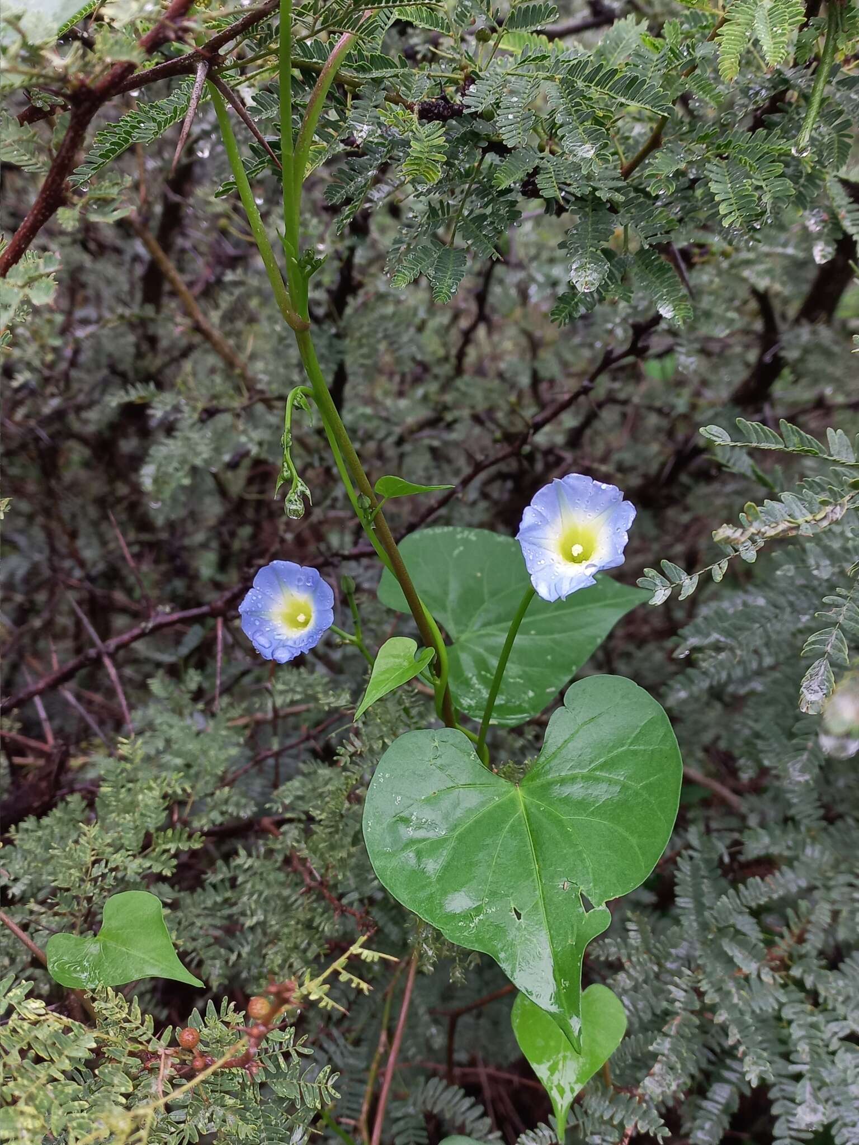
The blue morning glory flower at [573, 534] has a width of 3 cm.
The green leaflet at [532, 833] has a width of 8 cm.
The span of the red-brown twig at [104, 661] along its longest direction is 5 cm.
Physically, the green vine stem at [303, 338] is about 17 cm in length.
The camera sees the brown woody branch at [536, 426] at a depth of 30 cm.
A straight line from the brown woody branch at [536, 426] to the green leaflet at [532, 833] would be 15 cm long.
The green leaflet at [532, 833] sits 20 cm from the camera.
